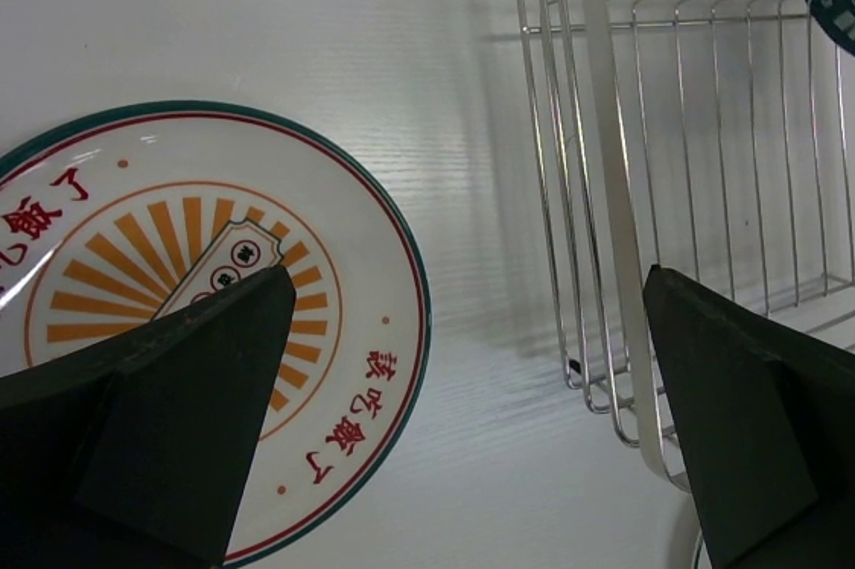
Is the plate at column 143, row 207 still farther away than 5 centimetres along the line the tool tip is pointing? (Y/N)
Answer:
Y
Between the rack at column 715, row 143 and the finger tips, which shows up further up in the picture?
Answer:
the rack at column 715, row 143
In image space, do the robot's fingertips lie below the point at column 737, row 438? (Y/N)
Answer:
N
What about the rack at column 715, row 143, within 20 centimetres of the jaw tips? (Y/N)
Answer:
N
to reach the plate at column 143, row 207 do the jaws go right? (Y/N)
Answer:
N
